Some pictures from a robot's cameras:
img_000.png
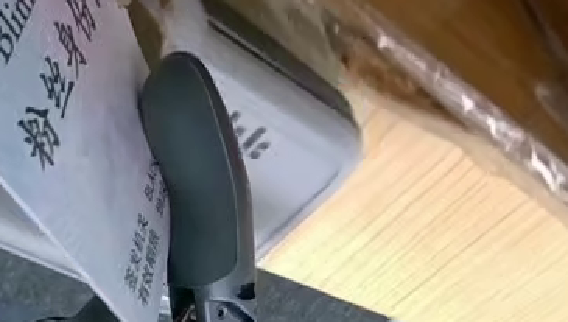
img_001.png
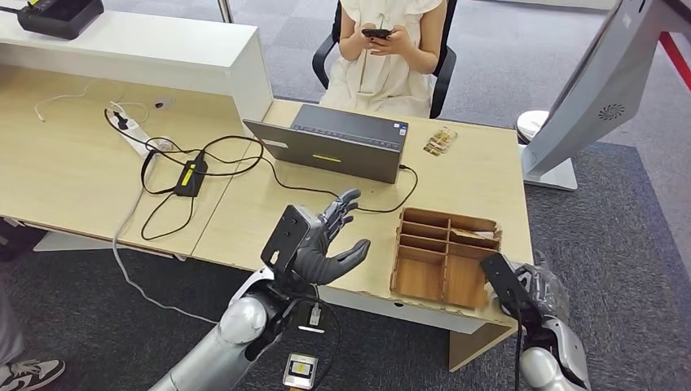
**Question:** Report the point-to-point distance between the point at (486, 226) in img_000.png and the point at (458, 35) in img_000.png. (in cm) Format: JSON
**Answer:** {"answer_cm": 17}

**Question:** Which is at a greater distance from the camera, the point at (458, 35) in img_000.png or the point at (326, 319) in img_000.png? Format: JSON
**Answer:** {"answer": "point at (326, 319) in img_000.png"}

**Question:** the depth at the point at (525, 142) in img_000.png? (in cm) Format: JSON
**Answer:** {"answer_cm": 8}

